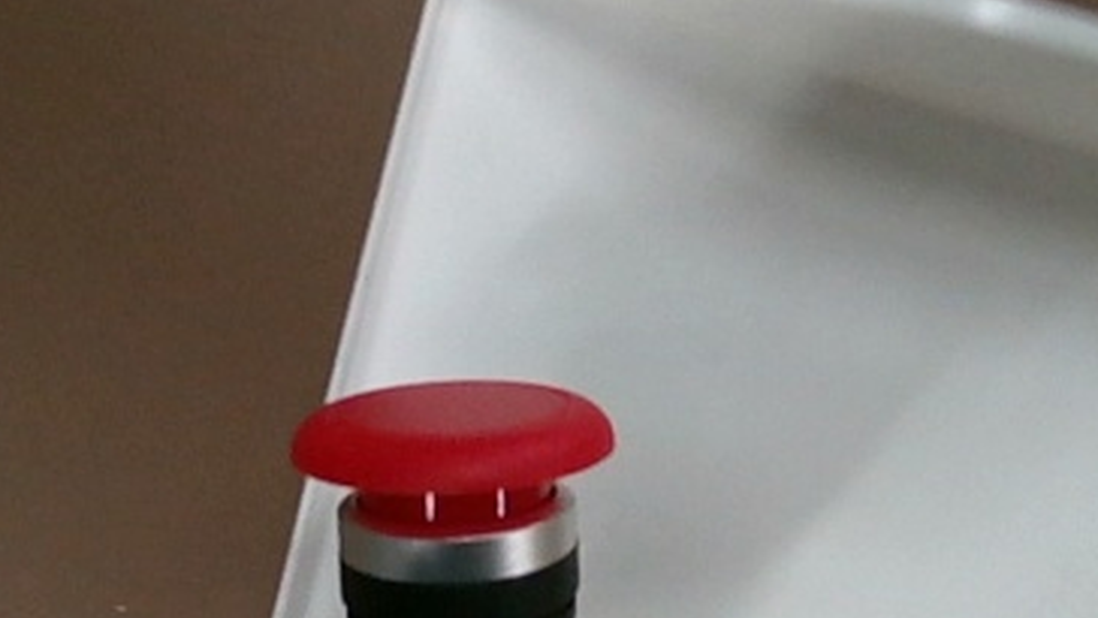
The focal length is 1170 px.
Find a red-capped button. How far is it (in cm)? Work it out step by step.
Position in the image: (463, 456)
Edges: (294, 458), (604, 458)
Size in the image = 604 - 294 = 310 px
Real size ~ 3.7 cm
Distance = focal length * real size / size in the image = 1170 * 3.7 / 310 = 14.0 cm
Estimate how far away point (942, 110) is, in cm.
20.2
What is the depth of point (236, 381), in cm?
35.8
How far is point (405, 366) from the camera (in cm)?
20.3
